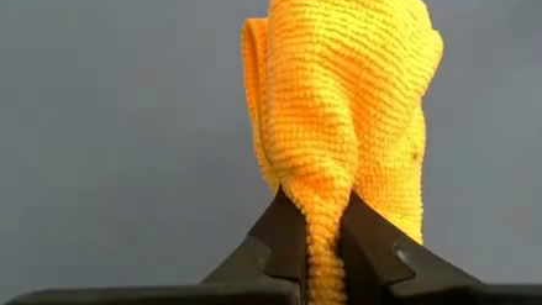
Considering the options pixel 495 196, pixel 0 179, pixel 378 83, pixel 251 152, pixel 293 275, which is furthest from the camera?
pixel 495 196

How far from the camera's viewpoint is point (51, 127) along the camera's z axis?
0.512ft

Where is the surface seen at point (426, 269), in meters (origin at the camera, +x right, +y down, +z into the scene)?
(0.024, 0.018, 0.062)

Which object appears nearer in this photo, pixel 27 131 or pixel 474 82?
pixel 27 131

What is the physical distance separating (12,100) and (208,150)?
78 mm

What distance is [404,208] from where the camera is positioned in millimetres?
108

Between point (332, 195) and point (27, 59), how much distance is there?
0.454 feet

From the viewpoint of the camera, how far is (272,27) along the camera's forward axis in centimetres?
9.8

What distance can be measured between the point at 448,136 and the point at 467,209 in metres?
0.05

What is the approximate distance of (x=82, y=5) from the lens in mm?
172

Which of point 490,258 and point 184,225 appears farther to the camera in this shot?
point 490,258

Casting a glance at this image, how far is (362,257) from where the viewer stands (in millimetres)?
68

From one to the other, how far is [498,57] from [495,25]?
0.03 m

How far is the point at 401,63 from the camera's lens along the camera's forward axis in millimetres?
98

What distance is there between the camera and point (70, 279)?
0.482 ft

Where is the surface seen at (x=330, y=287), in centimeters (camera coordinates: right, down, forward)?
(1.2, 2.7, 8.1)

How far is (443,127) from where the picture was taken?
0.25 m

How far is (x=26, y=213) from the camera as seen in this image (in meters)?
0.14

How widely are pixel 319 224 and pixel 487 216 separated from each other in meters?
0.21

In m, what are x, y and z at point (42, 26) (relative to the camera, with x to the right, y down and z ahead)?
(-0.094, -0.052, 0.164)

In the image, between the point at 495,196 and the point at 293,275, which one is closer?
the point at 293,275

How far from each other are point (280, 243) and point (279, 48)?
0.155 ft

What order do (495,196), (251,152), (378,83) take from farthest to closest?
(495,196) > (251,152) > (378,83)
